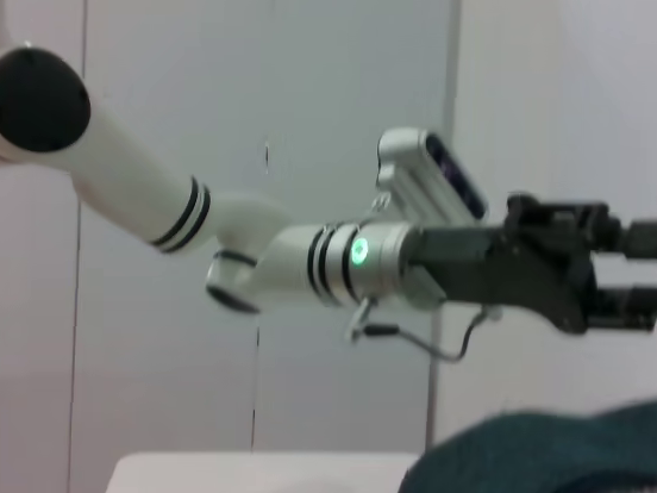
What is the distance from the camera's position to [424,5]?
142.8 centimetres

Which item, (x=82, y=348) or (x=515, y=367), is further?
(x=82, y=348)

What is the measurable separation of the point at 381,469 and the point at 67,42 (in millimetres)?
1047

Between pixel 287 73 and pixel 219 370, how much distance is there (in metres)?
0.62

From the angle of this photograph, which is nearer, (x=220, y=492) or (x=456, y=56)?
(x=220, y=492)

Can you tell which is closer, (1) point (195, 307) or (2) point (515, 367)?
(2) point (515, 367)

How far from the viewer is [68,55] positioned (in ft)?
4.67

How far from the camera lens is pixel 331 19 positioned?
143.0 centimetres

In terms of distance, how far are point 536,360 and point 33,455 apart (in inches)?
40.47

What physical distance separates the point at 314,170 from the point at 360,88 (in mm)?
188

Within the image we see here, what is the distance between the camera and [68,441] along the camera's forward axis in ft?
4.88

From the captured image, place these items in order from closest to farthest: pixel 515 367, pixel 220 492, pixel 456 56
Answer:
1. pixel 220 492
2. pixel 515 367
3. pixel 456 56

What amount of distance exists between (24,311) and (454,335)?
84.9cm

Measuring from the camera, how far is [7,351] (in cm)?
146.1

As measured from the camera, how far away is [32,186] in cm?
143.3

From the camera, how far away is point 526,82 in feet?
3.62

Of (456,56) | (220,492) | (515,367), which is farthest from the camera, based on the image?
(456,56)

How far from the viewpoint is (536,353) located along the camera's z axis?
1.05 m

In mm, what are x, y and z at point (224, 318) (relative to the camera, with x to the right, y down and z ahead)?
(-212, 147, 1477)

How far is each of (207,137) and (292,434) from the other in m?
0.64

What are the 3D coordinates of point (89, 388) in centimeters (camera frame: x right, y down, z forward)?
(-48.1, 28.7, 147.9)

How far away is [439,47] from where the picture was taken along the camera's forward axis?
1432 mm

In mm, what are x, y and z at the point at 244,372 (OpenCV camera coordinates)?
(-173, 259, 1495)
